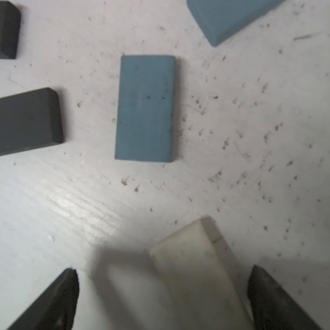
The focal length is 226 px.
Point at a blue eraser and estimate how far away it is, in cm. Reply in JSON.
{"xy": [146, 107], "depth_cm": 9.8}
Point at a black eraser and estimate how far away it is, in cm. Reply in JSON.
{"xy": [13, 122], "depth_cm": 10.5}
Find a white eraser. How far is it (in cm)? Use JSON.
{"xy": [200, 282], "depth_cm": 9.5}
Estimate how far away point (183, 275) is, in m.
0.097
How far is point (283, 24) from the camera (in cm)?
10.3
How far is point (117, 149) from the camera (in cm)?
9.9
